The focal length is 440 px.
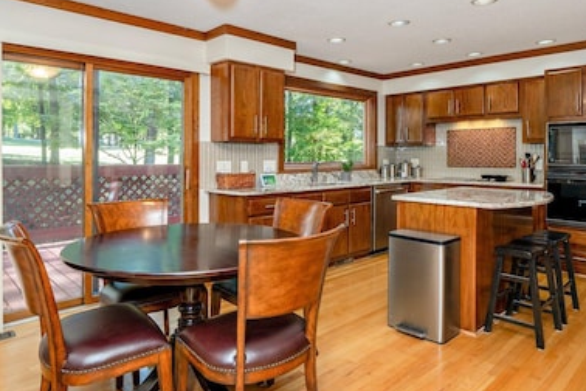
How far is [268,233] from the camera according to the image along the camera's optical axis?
98.3 inches

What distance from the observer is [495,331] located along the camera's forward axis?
3115mm

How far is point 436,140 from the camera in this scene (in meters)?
6.17

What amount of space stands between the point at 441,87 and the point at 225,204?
335cm

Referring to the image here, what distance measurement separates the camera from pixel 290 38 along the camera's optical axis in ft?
14.5

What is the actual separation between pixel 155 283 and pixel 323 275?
0.67 metres

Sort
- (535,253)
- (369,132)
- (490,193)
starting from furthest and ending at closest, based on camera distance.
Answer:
(369,132)
(490,193)
(535,253)

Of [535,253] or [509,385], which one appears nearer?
[509,385]

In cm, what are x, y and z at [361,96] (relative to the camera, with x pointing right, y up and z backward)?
(98, 140, -611)

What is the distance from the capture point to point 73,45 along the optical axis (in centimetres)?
341

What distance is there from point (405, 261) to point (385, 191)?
8.05ft

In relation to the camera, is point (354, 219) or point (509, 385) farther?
point (354, 219)

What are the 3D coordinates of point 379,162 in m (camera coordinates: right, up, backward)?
(1.27, 0.50, -6.40)

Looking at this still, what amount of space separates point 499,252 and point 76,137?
3.35 m

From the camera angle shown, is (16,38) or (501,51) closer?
(16,38)

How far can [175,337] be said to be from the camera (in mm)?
2062

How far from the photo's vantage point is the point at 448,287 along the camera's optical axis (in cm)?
294

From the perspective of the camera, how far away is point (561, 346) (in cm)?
284

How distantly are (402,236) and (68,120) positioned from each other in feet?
9.05

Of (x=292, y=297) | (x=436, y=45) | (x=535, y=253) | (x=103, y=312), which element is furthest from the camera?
(x=436, y=45)

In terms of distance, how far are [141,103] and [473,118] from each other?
397 cm

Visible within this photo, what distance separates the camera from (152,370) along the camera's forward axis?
8.21 feet

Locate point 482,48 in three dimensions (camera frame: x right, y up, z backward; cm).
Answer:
(213, 165, -477)
